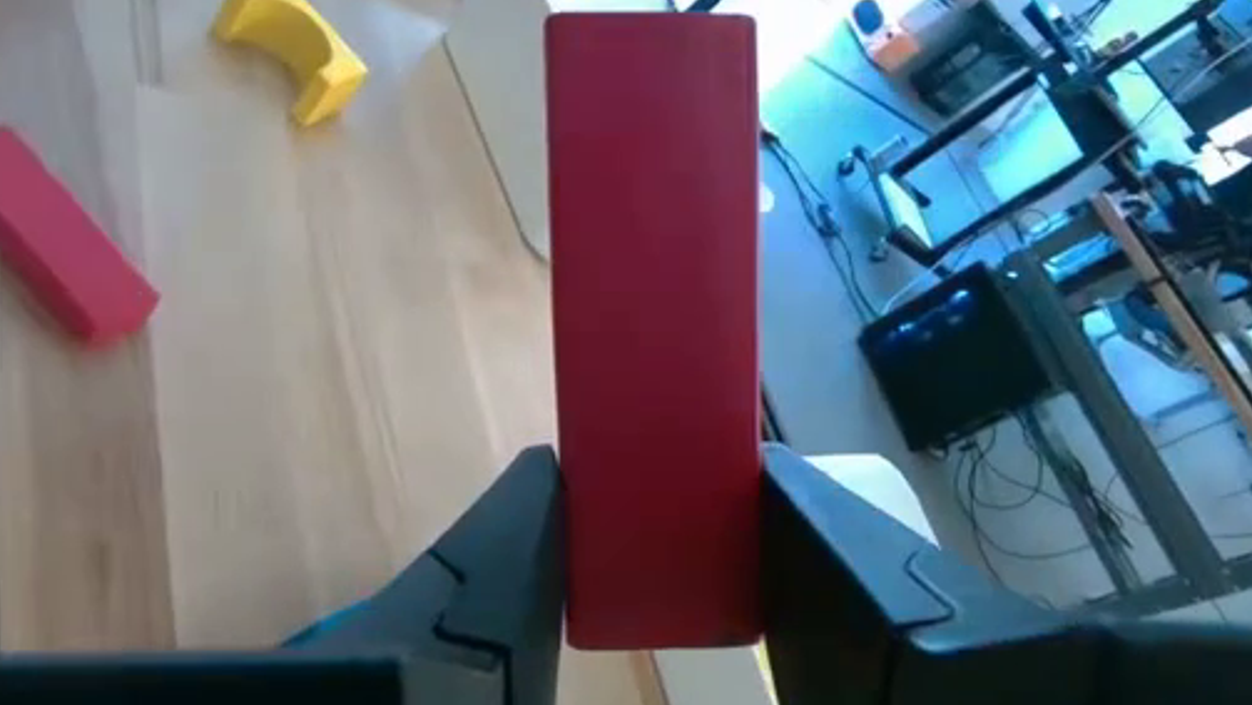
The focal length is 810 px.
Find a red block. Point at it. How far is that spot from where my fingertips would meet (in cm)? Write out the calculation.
Where the fingertips would meet: at (655, 481), depth ≈ 10.9 cm
Red block: at (650, 70), depth ≈ 9.0 cm
Ahead = object depth - fingertip depth = 9.0 - 10.9 = -1.9 cm
Right of the fingertips ≈ -0.2 cm
Down from the fingertips ≈ -4.9 cm
Distance = sqrt(ahead^2 + right^2 + down^2) = sqrt((-1.9)^2 + (-0.2)^2 + (-4.9)^2) = 5.3 cm
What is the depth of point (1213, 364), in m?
2.201
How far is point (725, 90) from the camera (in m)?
0.090
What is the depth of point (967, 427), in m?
2.640
